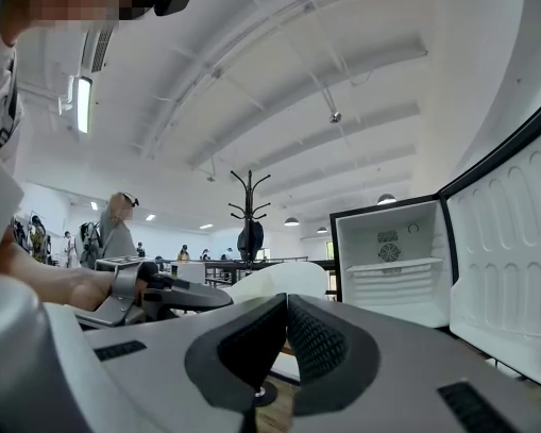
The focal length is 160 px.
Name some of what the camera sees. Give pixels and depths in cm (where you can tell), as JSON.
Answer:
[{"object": "door", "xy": [523, 259]}, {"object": "coat stand", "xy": [250, 218], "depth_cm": 136.2}, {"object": "open fridge", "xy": [390, 281], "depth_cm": 63.4}]

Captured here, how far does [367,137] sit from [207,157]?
12.397ft

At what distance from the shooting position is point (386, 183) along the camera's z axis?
4.354m

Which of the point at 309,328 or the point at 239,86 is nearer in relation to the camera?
the point at 309,328

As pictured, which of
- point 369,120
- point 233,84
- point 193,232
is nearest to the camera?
point 233,84

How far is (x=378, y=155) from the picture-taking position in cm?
337.0

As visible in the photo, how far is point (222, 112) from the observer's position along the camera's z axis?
264.3cm

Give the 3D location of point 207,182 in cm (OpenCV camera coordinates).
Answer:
(-176.8, -94.7, 435.1)

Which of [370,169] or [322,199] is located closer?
[370,169]

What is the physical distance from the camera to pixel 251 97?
2397 mm

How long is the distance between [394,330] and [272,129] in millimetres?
3472

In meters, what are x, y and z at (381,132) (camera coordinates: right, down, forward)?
(2.317, -1.804, 2.714)

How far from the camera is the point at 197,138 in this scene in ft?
10.504

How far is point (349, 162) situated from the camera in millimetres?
3722

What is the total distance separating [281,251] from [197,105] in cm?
467.7

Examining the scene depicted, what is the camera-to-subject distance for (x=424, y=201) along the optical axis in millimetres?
447

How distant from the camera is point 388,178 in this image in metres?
4.140

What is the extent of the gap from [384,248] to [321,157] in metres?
3.447
